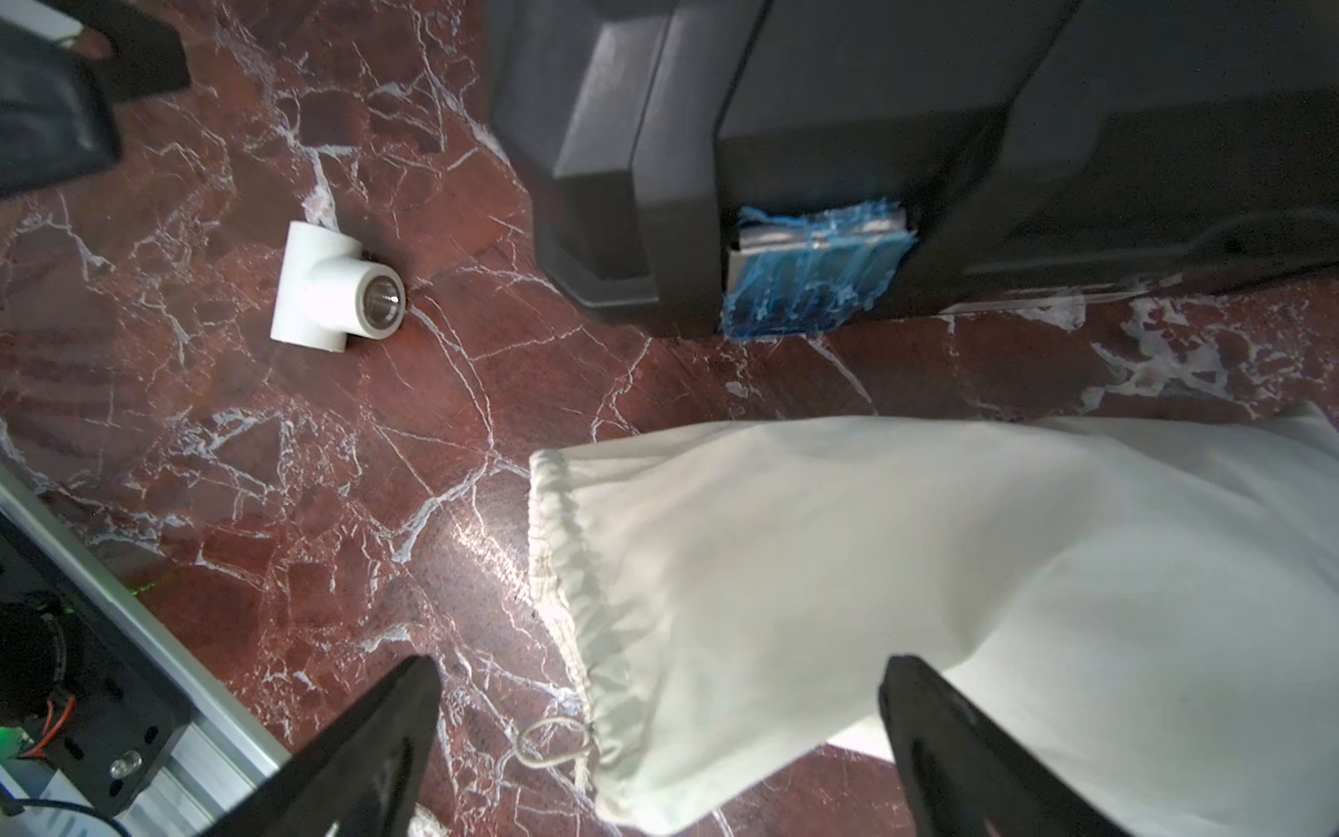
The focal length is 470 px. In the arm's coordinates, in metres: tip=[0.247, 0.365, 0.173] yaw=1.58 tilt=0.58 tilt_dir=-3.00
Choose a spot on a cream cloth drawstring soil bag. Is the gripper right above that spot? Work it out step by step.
Cream cloth drawstring soil bag: pixel (676, 524)
Spot straight below the gripper: (670, 631)
Offset right in the picture ≈ 0.000 m
Offset up in the picture ≈ 0.024 m
Picture right, in the arm's axes = (cos(yaw), sin(yaw)) = (cos(1.58), sin(1.58)) = (-0.009, 1.000)
Picture up, in the arm's axes = (-sin(yaw), cos(yaw)) = (-1.000, -0.009)
Move = offset right × picture right + offset up × picture up = 0.000 × (-0.009, 1.000) + 0.024 × (-1.000, -0.009) = (-0.024, 0.000) m
Target = tip + move = (0.247, 0.365) + (-0.024, 0.000) = (0.223, 0.365) m
Length of the move = √((-0.024)² + 0.000²) = 0.024 m
Lined up (within 0.02 m)? 0.024 ≥ 0.02, so no
